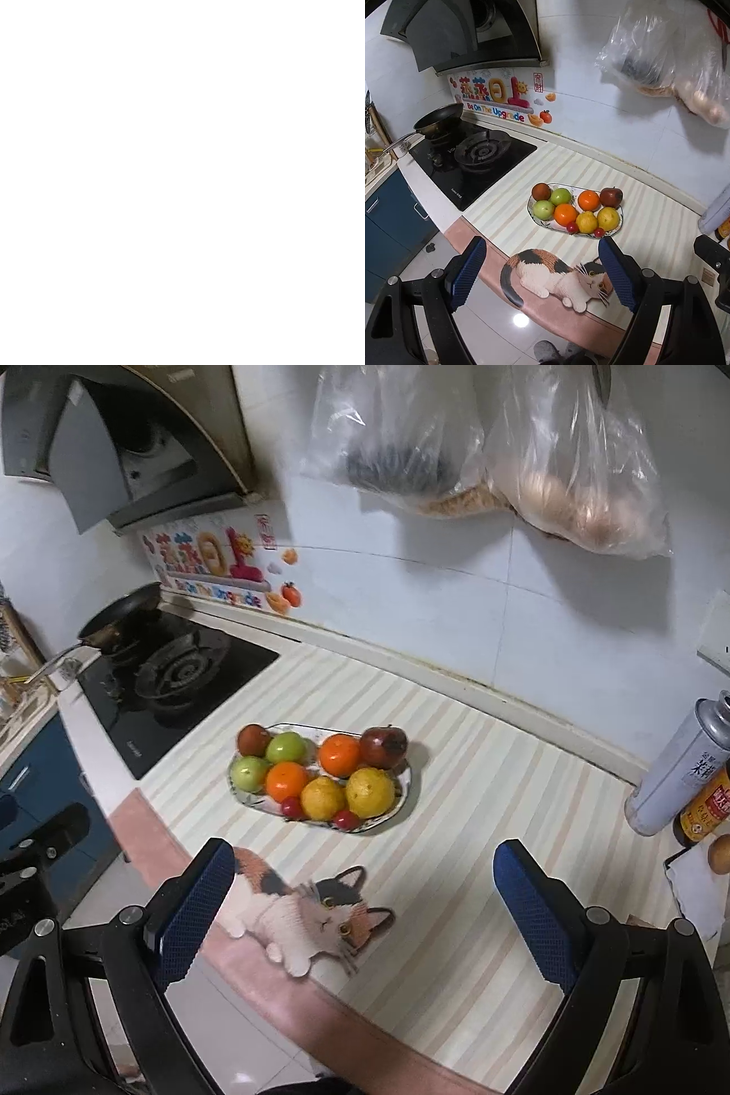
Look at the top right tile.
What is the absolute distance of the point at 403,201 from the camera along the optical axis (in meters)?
0.879

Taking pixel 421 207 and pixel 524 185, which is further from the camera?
pixel 421 207

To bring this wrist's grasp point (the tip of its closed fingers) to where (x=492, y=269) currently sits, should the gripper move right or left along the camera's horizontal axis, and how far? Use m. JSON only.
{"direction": "left", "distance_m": 0.137}

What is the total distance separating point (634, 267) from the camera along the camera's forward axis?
3.06 inches

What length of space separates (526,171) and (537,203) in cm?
20.6

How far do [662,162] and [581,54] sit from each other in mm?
441

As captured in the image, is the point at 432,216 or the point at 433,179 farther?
the point at 433,179

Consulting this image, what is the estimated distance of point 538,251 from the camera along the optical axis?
0.429m

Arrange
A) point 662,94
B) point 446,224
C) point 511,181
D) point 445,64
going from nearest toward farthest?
1. point 662,94
2. point 446,224
3. point 511,181
4. point 445,64

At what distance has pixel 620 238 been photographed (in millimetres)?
443

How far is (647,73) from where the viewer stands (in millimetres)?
280

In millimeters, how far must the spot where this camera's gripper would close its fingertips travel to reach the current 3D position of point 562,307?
320

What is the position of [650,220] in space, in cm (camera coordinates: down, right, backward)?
(11.9, 33.2, -47.4)

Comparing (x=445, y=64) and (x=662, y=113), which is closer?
(x=662, y=113)

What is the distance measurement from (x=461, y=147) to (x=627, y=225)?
0.710 m

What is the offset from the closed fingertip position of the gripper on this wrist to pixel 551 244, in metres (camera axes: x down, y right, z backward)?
(0.124, 0.018, -0.312)

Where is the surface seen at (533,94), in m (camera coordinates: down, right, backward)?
(-0.363, -0.053, -0.640)

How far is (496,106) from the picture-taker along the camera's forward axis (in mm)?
821

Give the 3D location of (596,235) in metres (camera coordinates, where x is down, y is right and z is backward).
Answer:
(0.135, 0.127, -0.415)

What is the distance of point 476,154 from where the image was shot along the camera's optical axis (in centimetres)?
67.9

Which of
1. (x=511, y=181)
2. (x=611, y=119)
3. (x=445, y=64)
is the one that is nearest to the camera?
(x=611, y=119)

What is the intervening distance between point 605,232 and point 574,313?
231mm

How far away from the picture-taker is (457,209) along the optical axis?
521mm

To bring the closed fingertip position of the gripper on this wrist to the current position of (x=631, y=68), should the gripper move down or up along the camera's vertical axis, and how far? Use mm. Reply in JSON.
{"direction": "up", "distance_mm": 293}

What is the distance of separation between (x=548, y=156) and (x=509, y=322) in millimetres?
1053

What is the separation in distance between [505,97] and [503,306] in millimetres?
1256

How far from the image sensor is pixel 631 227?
1.523 feet
